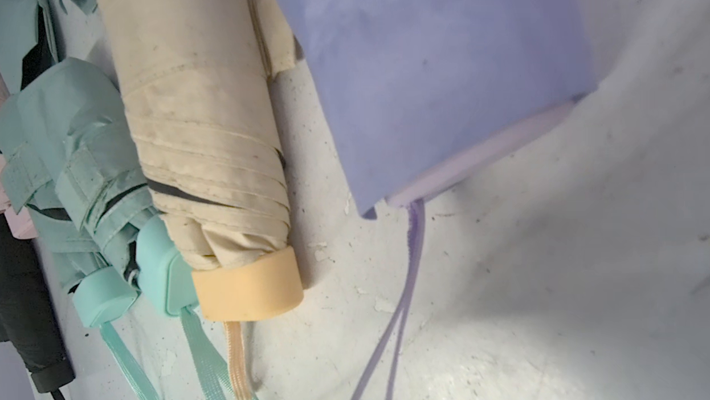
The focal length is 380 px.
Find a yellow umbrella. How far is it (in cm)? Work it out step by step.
Location: (192, 104)
Endpoints: (140, 162), (276, 127)
Span in pixels = sqrt((276 - 140)^2 + (162 - 127)^2) = 140 px
Actual span ≈ 5.5 cm
Depth = focal length * actual span / span in pixels = 380 * 5.5 / 140 = 14.9 cm
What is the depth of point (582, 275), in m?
0.106
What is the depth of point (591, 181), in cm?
10.0
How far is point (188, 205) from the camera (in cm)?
14.8
